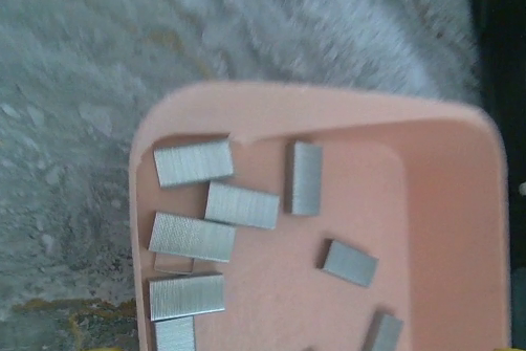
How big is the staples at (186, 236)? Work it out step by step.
True size ≈ 2.6 cm
Opposite edges: (152, 231), (233, 245)
Size in pixels = √((233 − 152)² + (245 − 231)²) = 82 px
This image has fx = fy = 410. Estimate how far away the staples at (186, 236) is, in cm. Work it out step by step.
Depth = focal length × true size ÷ size in pixels = 410 × 2.6 ÷ 82 = 13.0 cm
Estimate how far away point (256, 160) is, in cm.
14.8
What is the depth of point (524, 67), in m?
0.194
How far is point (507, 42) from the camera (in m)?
0.198
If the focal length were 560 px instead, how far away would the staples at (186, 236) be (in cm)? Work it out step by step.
Depth = focal length × true size ÷ size in pixels = 560 × 2.6 ÷ 82 = 17.8 cm
